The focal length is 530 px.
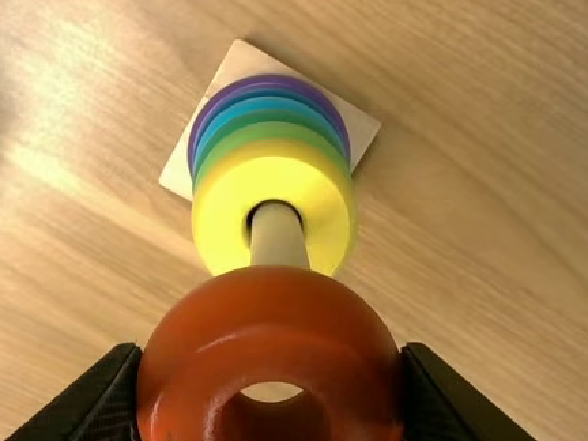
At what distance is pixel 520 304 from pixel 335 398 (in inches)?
10.75

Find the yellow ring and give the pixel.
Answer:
[219, 200]

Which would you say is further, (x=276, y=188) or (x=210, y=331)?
(x=276, y=188)

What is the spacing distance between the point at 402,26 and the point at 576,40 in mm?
93

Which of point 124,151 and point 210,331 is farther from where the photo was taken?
point 124,151

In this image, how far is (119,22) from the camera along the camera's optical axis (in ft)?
0.851

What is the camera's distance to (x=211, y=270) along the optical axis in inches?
6.23

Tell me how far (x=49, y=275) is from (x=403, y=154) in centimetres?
21.1

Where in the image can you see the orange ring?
[271,321]

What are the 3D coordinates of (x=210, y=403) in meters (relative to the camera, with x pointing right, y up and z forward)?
(-0.012, -0.027, 0.079)

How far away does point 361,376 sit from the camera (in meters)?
0.080

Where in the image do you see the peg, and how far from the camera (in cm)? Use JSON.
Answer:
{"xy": [276, 233], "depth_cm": 13.5}

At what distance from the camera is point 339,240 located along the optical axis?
0.156 metres

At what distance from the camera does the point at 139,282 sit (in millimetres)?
303

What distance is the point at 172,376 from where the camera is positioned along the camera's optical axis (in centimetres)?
7.8

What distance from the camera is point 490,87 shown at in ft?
0.920

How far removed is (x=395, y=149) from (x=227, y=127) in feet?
0.408

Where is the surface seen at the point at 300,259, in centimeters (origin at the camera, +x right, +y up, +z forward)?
(0.1, -0.9, 12.5)

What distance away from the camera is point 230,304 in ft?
0.264

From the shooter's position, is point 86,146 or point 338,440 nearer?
point 338,440

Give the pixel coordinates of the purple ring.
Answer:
[294,85]
